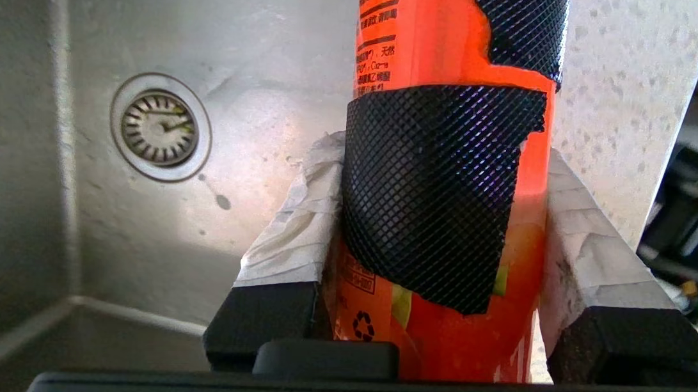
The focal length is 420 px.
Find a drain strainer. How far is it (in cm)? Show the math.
Pixel: (161, 130)
Endpoints: (161, 74), (161, 180)
Size in pixels = 180 − 74 = 106 px
Real size ≈ 11.2 cm
Distance from the camera = focal length × real size ÷ size in pixels = 420 × 11.2 ÷ 106 = 44.4 cm
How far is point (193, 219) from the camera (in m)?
0.46
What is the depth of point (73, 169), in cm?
44.7
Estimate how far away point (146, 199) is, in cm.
45.5
